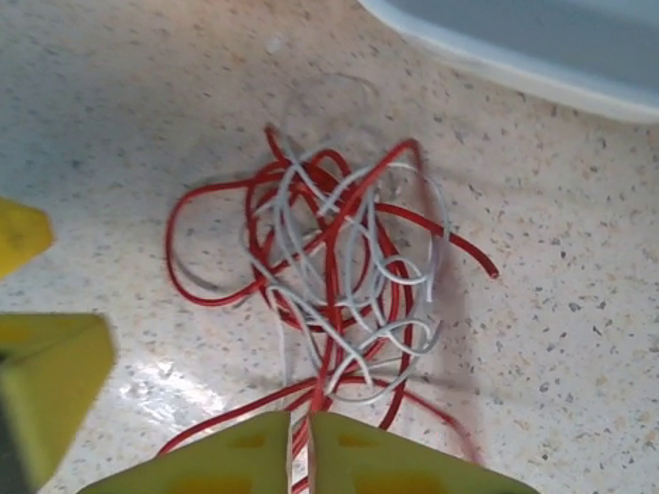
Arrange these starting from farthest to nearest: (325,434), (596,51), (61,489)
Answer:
(61,489)
(596,51)
(325,434)

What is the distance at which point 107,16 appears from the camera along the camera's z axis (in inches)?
10.41

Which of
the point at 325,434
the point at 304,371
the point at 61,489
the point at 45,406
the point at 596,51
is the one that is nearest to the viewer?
the point at 325,434

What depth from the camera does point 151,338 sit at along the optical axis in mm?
261

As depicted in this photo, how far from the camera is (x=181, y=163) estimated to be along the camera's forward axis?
0.26 metres

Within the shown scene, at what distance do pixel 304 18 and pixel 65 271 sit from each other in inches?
6.70

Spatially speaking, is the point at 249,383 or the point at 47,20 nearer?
the point at 249,383

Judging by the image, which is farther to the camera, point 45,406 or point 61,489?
point 61,489

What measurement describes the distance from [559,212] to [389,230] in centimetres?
6.7

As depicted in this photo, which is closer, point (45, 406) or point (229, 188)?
point (45, 406)

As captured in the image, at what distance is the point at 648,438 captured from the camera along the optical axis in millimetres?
218

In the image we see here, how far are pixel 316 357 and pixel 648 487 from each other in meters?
0.14

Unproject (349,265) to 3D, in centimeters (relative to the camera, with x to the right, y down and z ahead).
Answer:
(0.8, 0.8, 23.9)

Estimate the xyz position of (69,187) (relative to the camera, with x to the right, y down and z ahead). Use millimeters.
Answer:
(-132, -30, 270)

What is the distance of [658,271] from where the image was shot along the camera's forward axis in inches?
8.53

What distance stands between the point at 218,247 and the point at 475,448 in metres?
0.14

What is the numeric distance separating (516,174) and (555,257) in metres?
0.04

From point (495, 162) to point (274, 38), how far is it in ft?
0.37

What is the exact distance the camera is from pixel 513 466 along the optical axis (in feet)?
0.75

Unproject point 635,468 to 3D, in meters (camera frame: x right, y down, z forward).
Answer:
(0.117, 0.085, 0.219)

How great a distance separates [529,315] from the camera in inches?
8.91

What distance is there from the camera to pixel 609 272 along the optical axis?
0.22 metres

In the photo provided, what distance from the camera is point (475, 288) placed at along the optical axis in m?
0.23
